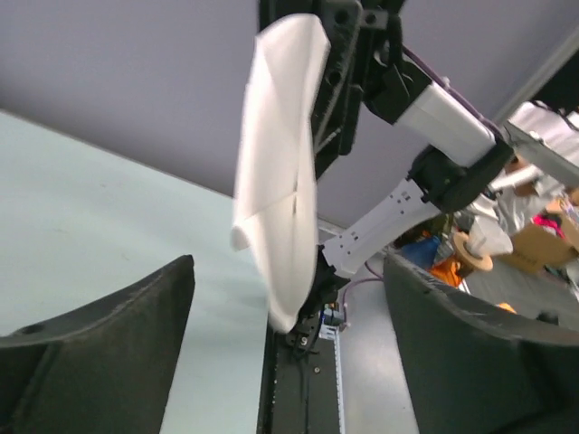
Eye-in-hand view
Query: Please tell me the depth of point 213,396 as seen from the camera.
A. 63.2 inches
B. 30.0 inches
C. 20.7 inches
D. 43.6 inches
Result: C
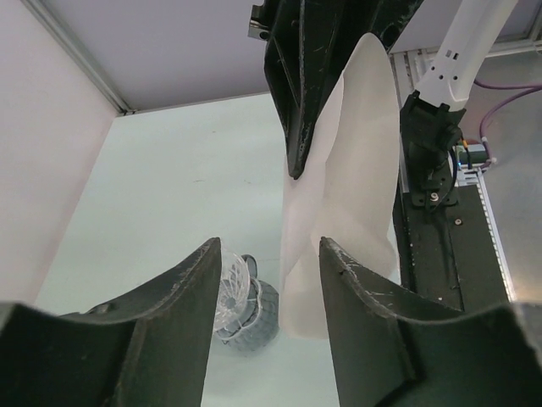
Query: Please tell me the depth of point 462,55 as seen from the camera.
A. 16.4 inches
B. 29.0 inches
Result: A
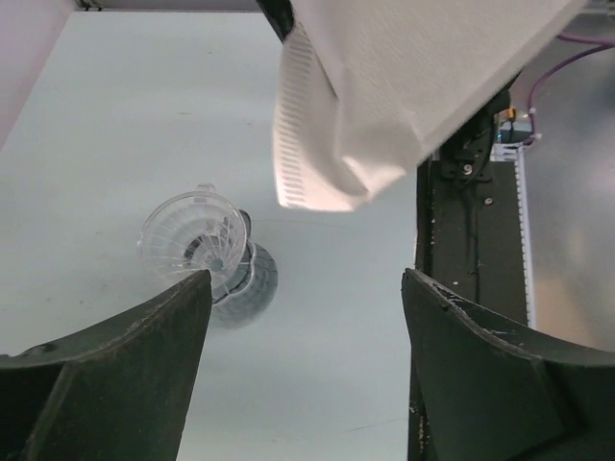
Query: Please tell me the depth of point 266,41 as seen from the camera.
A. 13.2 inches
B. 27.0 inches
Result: B
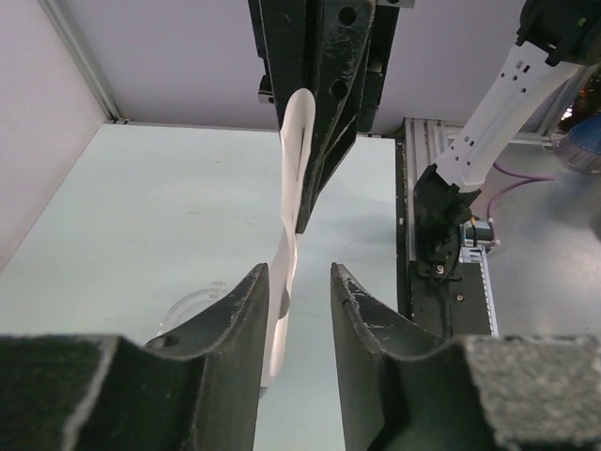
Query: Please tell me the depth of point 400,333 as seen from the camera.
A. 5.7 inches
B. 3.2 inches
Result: B
